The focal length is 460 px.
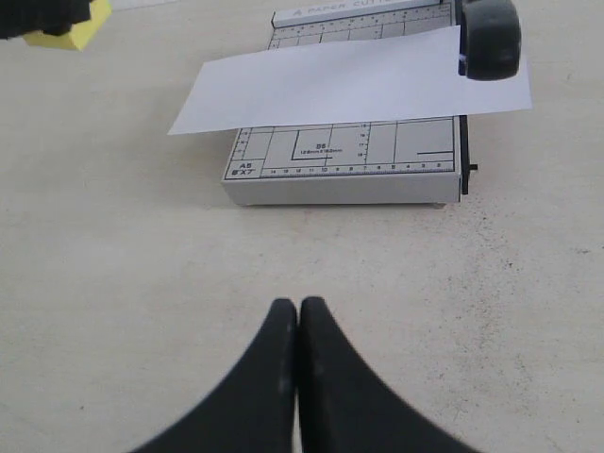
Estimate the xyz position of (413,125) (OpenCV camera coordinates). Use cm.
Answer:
(8.4, -6.1, 34.6)

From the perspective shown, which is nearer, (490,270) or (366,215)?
(490,270)

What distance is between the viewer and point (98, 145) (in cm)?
50.3

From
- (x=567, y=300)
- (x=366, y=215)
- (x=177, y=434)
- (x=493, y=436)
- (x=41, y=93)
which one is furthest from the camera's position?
(x=41, y=93)

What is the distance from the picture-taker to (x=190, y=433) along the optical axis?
6.3cm

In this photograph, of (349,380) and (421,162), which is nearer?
(349,380)

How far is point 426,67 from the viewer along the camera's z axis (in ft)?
1.245

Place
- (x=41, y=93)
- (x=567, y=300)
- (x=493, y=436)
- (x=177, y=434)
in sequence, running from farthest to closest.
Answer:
(x=41, y=93)
(x=567, y=300)
(x=493, y=436)
(x=177, y=434)

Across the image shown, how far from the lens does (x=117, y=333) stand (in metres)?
0.350

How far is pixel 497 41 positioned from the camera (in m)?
0.167

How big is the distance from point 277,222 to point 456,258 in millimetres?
138

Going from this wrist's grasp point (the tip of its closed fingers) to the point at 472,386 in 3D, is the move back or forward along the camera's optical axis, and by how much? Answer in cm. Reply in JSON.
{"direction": "forward", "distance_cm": 14.5}

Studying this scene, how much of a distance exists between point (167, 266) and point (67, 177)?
0.187m

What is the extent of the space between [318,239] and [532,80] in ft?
0.739

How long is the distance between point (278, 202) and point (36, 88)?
1.444 ft

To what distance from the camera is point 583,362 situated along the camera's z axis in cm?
25.8

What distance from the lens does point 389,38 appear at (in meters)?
0.417

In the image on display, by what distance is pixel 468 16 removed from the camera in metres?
0.178

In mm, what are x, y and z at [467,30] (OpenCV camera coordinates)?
(63, -67, 178)

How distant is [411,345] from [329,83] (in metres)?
0.227

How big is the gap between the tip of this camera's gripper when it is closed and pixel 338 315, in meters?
0.198

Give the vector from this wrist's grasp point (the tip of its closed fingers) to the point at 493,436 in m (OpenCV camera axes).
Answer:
(0.102, 0.090, 0.128)

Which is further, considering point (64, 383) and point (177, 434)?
point (64, 383)

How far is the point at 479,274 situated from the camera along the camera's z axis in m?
0.304

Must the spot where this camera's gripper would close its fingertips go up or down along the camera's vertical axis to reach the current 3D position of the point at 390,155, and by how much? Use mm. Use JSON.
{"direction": "up", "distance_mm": 69}

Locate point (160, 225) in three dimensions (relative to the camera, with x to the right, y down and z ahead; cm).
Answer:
(-12.2, 1.6, 40.6)

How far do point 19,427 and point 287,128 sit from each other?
0.952 ft
